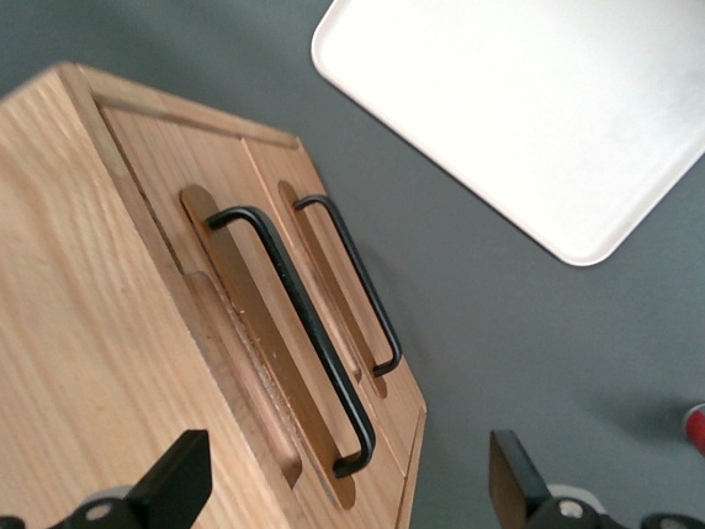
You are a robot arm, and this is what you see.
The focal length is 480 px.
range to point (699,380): 48 centimetres
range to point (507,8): 46 centimetres
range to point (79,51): 56 centimetres
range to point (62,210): 22 centimetres
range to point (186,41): 54 centimetres
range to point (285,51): 52 centimetres
